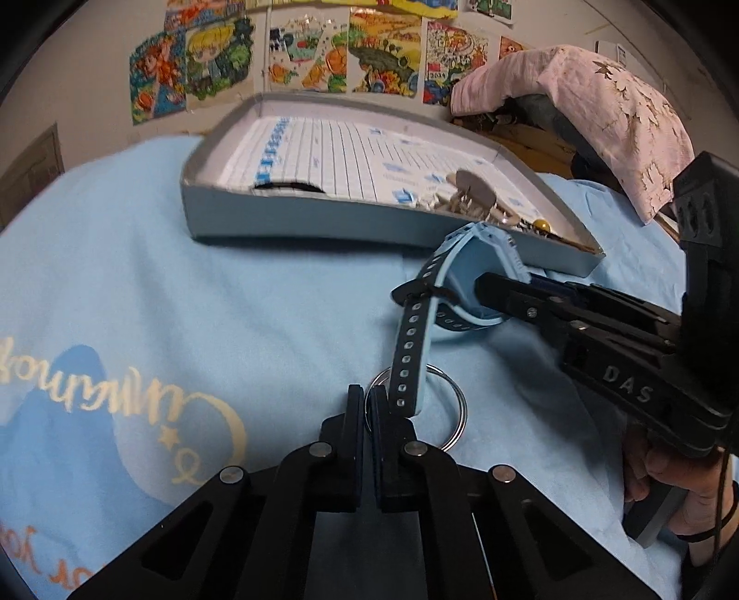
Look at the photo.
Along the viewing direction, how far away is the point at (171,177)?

15.9 cm

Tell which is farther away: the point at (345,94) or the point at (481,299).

The point at (345,94)

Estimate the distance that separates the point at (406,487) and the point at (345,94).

108.0 cm

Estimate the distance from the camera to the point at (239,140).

20.4 cm

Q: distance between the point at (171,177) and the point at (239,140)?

7.8 cm

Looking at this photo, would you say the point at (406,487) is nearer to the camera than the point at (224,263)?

Yep

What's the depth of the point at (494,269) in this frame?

14.0 cm

